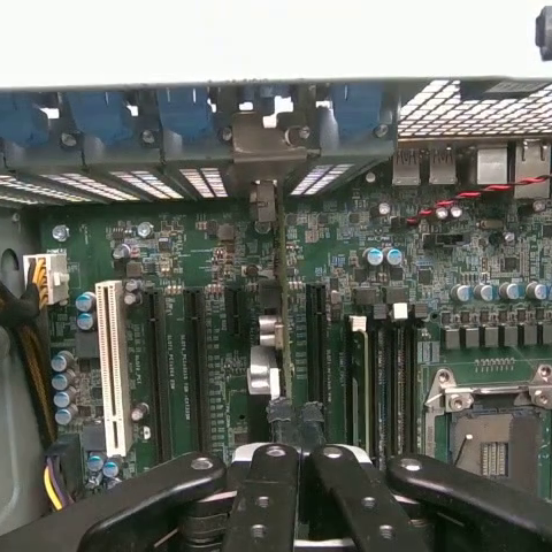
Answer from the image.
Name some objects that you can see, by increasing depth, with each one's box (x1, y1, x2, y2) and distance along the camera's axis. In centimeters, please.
white power connector: [23, 253, 69, 305]; 21.0 cm
white PCI slot: [95, 281, 133, 457]; 21.5 cm
blue capacitor: [75, 291, 97, 313]; 22.2 cm
blue capacitor: [76, 313, 95, 331]; 22.2 cm
blue capacitor: [363, 247, 384, 267]; 22.6 cm
black expansion slot: [224, 286, 247, 338]; 22.7 cm
blue capacitor: [384, 248, 402, 266]; 22.7 cm
blue capacitor: [86, 454, 105, 473]; 22.8 cm
black memory slot: [306, 284, 328, 404]; 23.0 cm
black memory slot: [144, 290, 172, 462]; 23.1 cm
black memory slot: [366, 328, 384, 467]; 23.2 cm
black memory slot: [183, 289, 210, 452]; 23.3 cm
black memory slot: [401, 322, 419, 453]; 23.4 cm
black memory slot: [383, 322, 400, 459]; 23.5 cm

